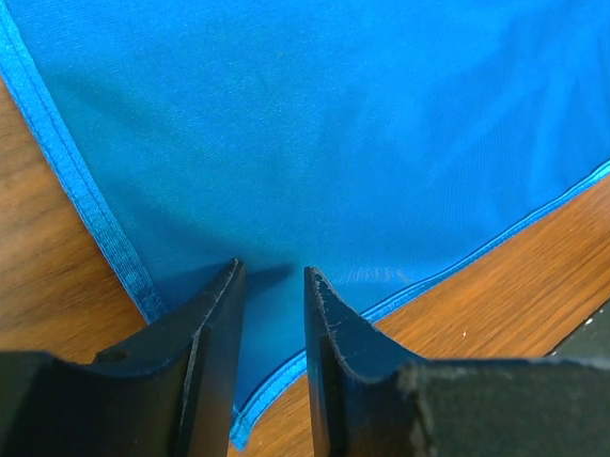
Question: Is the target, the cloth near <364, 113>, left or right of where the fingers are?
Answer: right

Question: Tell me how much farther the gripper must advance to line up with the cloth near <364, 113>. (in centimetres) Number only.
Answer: 5.6

